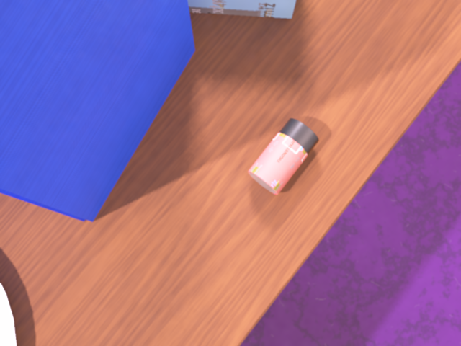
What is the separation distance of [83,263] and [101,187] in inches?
3.00

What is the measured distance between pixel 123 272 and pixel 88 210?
6.7 centimetres

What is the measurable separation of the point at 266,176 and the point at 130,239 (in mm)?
134

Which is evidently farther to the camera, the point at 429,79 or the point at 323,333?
the point at 323,333

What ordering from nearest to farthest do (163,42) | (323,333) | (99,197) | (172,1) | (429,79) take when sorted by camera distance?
(172,1) → (163,42) → (99,197) → (429,79) → (323,333)

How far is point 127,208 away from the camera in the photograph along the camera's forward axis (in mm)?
549

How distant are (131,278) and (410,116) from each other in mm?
293

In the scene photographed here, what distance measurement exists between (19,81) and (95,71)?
8.5cm

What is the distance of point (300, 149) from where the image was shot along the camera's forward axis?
52.7cm

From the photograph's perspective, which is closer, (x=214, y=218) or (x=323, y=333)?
(x=214, y=218)

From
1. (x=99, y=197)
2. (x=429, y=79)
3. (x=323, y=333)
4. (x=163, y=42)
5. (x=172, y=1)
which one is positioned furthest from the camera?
(x=323, y=333)

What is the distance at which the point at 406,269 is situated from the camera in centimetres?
147.3

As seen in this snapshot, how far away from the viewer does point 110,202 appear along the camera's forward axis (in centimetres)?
55.0

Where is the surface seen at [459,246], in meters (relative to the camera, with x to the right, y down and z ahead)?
(0.555, 0.179, 1.483)

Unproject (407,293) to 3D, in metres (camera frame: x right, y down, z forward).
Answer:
(0.424, 0.289, 1.464)

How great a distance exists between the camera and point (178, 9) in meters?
0.46

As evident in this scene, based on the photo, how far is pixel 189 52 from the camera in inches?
21.84

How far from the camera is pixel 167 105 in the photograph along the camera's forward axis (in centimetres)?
56.4

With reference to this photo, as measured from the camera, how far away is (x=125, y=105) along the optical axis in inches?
18.04

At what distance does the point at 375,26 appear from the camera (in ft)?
1.89

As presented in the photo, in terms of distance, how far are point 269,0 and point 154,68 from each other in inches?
5.29

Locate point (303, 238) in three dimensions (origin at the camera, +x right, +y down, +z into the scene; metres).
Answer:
(0.065, 0.059, 0.545)
